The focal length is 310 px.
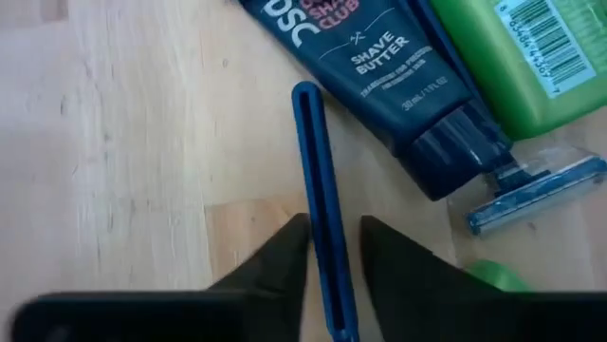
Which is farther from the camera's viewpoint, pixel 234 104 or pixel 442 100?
pixel 234 104

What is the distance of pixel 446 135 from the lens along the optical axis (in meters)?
0.08

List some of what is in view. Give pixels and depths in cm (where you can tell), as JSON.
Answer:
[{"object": "thin blue razor handle", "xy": [318, 180], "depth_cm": 9.2}, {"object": "green bottle", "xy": [531, 52]}, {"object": "dark shave butter tube", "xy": [389, 77], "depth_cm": 8.3}]

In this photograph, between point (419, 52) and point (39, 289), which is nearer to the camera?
point (419, 52)

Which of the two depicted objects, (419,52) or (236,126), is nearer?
(419,52)

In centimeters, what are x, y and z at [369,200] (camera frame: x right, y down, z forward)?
(2.0, 0.9, 9.9)

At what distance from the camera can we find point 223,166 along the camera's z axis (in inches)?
3.98

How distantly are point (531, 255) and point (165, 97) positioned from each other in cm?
12.9

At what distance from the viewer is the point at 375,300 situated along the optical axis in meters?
0.09

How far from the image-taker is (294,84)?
101mm

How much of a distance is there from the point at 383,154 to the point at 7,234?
0.13 meters

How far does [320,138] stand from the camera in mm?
91

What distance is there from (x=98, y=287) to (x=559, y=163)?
5.97 inches

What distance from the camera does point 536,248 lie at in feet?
0.32

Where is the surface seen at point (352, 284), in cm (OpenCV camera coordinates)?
(1.3, 3.2, 8.9)

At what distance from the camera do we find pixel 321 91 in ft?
0.32

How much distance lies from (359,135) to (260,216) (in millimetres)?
41

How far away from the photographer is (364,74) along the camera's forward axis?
8.5cm
